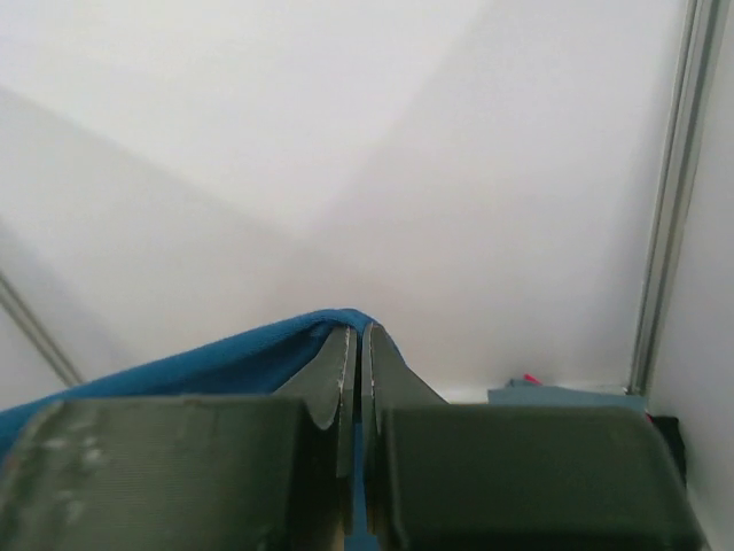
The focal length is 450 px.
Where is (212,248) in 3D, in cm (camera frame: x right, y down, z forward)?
(-27.4, -4.6, 78.7)

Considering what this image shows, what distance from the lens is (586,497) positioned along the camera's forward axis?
3.0 cm

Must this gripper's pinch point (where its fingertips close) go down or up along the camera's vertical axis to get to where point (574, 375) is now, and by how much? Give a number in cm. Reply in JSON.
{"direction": "down", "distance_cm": 17.7}

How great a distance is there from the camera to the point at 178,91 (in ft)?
2.095

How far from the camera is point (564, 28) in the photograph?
0.542 m

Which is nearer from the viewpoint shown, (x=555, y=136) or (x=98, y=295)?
(x=555, y=136)

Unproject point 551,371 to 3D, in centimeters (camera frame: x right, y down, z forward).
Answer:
(35.1, 18.5, 86.0)

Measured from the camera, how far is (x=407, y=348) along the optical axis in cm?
86.7

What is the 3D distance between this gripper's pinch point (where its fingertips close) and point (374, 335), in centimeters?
2.6

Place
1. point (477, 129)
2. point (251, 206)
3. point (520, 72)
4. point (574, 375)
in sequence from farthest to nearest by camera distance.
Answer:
point (574, 375)
point (251, 206)
point (477, 129)
point (520, 72)

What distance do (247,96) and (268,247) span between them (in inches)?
9.73

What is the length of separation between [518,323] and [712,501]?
36.0cm

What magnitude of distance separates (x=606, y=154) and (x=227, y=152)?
550mm

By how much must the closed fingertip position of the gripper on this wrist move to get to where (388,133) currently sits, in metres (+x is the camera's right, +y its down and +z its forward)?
(0.031, -0.219, 0.491)

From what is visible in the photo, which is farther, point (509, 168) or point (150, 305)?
point (150, 305)

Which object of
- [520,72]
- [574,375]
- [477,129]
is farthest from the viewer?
[574,375]

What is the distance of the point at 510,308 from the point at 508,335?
6.4 centimetres

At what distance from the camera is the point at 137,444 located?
0.033 m

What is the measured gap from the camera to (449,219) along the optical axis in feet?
2.313

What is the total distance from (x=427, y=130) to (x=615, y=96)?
9.68 inches

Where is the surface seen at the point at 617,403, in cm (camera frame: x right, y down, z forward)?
(39.0, 20.1, 69.8)

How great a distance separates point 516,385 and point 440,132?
0.461 m

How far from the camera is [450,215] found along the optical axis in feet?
2.300

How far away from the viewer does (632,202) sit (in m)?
0.656

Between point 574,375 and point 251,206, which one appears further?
point 574,375

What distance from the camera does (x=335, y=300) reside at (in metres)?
0.819

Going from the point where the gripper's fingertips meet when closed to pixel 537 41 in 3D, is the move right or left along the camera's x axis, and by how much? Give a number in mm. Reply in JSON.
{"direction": "right", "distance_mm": 213}
